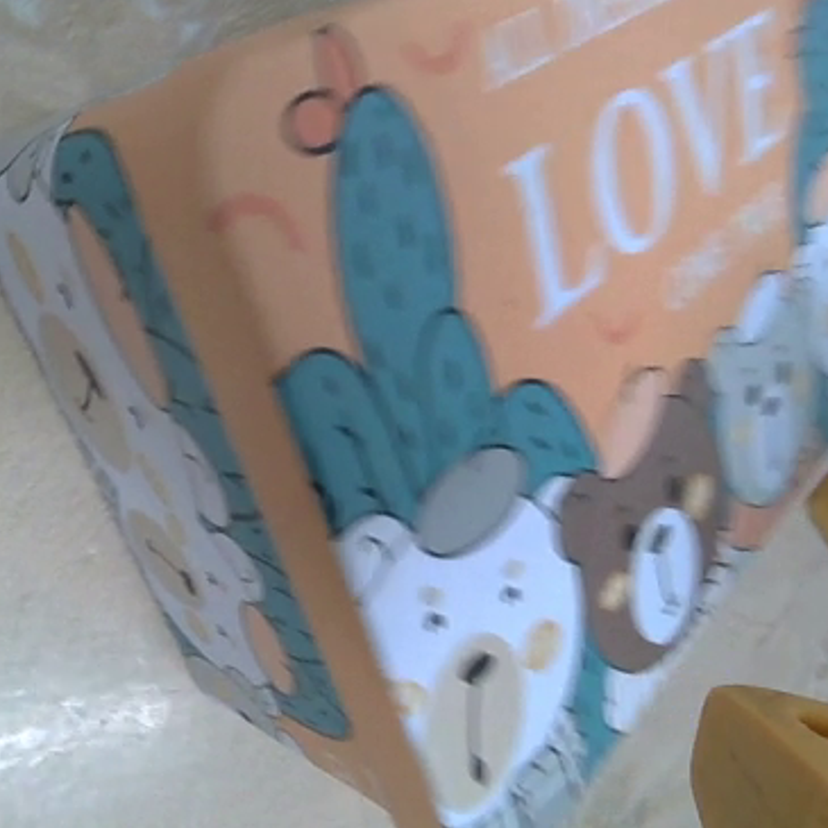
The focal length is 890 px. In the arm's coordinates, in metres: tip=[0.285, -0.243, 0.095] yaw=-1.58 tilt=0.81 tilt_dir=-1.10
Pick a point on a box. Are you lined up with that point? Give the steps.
Box: at (509, 325)
Spot straight below the gripper: (9, 571)
Offset right in the picture ≈ 0.042 m
Offset up in the picture ≈ 0.042 m
Picture right, in the arm's axes = (cos(yaw), sin(yaw)) = (cos(-1.58), sin(-1.58)) = (-0.009, -1.000)
Picture up, in the arm's axes = (-sin(yaw), cos(yaw)) = (1.000, -0.009)
Move = offset right * picture right + offset up * picture up = 0.042 * (-0.009, -1.000) + 0.042 * (1.000, -0.009) = (0.042, -0.042) m
Goal = tip + move = (0.285, -0.243) + (0.042, -0.042) = (0.327, -0.285) m
Distance to move = sqrt(0.042^2 + (-0.042)^2) = 0.059 m
Lined up (within 0.02 m)? 0.059 >= 0.02, so no
